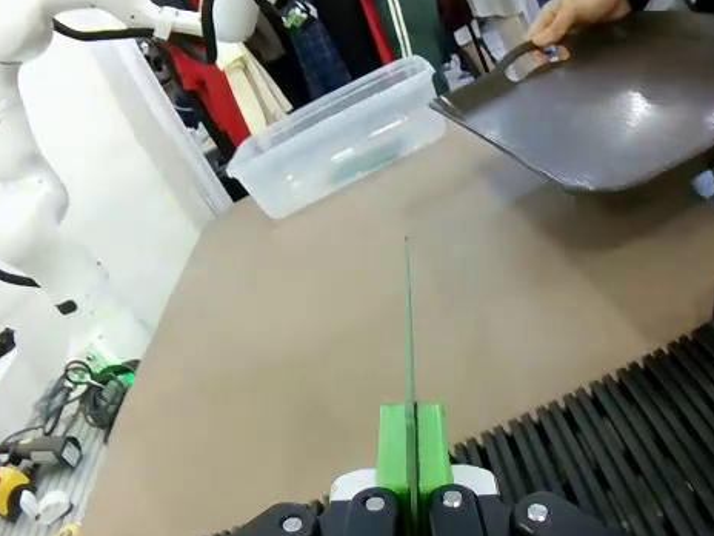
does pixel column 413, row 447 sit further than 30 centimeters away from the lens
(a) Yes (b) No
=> (b)
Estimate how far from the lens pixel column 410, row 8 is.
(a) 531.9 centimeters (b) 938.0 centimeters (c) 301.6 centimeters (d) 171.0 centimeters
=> (d)
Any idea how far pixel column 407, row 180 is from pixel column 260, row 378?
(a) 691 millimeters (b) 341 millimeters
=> (b)
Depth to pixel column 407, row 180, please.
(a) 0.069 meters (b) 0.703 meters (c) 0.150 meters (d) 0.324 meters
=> (b)
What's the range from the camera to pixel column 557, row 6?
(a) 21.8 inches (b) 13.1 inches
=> (a)
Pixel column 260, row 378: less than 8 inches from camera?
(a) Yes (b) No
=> (b)
